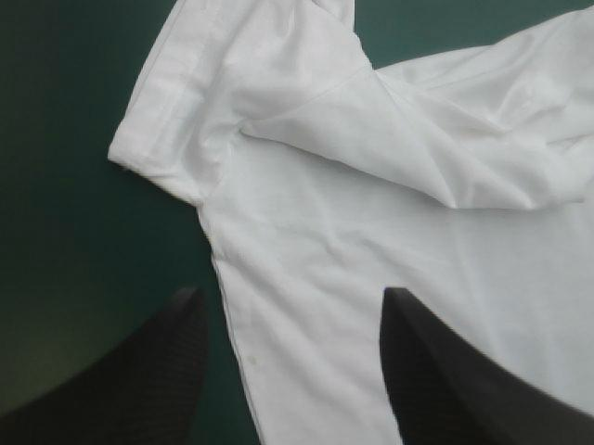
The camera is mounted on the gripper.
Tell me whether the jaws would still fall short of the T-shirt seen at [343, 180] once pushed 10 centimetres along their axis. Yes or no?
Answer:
Yes.
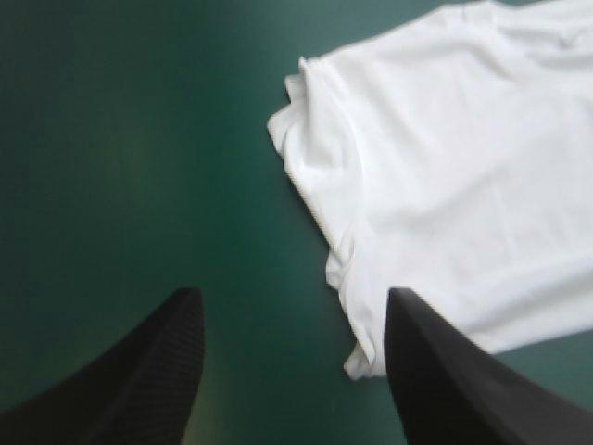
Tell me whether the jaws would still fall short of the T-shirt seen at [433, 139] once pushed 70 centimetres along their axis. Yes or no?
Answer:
No.
